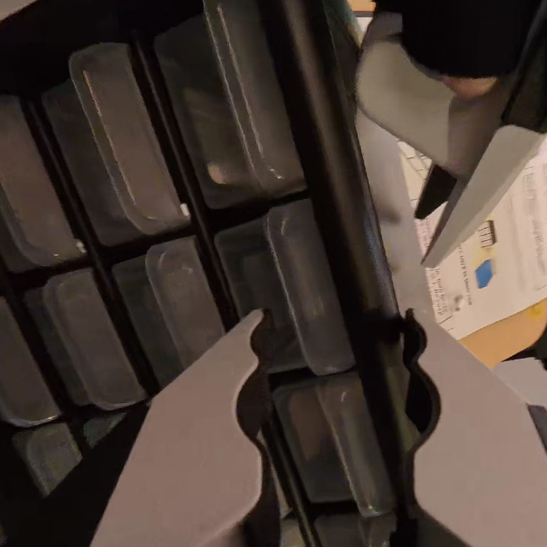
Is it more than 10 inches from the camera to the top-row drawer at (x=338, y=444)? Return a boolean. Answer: false
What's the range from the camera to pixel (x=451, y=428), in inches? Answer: 3.1 inches
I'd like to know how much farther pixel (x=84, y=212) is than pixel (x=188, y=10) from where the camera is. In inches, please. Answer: 1.2 inches
